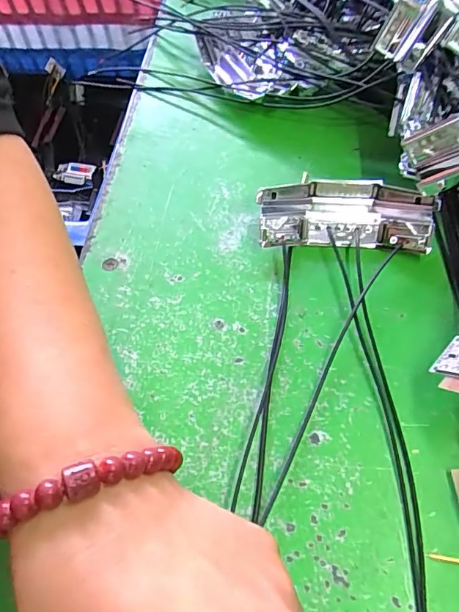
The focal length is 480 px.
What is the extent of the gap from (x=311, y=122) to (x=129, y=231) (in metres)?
0.16

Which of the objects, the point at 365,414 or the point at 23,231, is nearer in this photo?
the point at 23,231

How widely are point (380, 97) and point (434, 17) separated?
48 mm

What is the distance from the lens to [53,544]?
0.443 ft

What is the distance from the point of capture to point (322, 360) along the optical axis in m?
0.25

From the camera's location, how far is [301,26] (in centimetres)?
33.3

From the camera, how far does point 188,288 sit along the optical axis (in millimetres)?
275

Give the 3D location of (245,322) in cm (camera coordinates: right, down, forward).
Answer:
(0.9, 0.9, 26.0)

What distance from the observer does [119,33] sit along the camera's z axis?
823mm

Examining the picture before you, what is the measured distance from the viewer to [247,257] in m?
0.28

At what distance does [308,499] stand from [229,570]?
75 mm

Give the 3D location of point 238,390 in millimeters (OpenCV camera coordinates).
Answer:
(5, 42, 241)

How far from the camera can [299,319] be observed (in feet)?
0.85

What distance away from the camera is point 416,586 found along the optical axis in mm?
194

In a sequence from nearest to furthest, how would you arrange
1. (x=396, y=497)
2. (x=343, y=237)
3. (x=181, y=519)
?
(x=181, y=519) → (x=396, y=497) → (x=343, y=237)

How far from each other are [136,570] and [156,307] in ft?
0.50

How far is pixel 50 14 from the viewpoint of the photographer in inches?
32.64

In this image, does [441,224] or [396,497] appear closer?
[396,497]

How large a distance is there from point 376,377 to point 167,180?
0.18 m

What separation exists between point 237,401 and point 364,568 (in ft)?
0.29

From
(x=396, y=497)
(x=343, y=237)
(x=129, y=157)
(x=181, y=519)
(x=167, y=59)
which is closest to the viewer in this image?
(x=181, y=519)

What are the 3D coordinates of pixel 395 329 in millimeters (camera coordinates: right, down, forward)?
(88, 13, 254)

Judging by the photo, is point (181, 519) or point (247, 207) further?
point (247, 207)
